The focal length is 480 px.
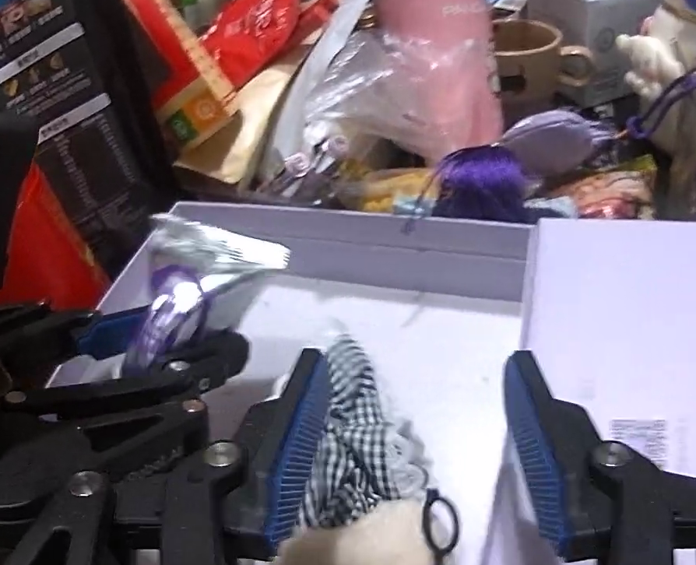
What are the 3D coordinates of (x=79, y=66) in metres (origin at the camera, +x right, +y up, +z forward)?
(-0.170, 0.124, 0.239)

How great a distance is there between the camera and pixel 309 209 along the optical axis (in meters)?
0.256

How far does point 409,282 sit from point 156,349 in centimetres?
14.5

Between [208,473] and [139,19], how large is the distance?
265 millimetres

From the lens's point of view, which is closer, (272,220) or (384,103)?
(384,103)

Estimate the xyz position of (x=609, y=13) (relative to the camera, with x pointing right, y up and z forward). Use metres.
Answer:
(0.210, 0.220, 0.305)

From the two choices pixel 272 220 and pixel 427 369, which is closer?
pixel 427 369

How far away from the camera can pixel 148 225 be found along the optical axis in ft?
1.053

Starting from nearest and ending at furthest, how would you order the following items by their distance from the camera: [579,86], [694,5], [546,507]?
[546,507], [694,5], [579,86]

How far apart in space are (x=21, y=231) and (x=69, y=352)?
82mm

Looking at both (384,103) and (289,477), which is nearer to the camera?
(289,477)

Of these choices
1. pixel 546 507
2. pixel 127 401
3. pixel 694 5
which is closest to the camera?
pixel 546 507

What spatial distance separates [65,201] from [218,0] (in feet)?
1.126

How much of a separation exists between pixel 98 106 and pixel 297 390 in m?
0.250

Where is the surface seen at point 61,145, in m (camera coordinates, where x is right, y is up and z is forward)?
(-0.189, 0.081, 0.262)

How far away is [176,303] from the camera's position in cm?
17.4

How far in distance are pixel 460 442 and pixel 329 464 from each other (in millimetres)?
78

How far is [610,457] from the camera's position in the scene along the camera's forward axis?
7.1cm

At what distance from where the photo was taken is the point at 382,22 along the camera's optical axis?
262 mm

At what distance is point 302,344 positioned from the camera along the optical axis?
0.264 meters

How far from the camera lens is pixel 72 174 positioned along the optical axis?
0.273 m

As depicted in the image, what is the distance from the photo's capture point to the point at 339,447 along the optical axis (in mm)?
158

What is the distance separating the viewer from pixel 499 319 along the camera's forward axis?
0.245 meters
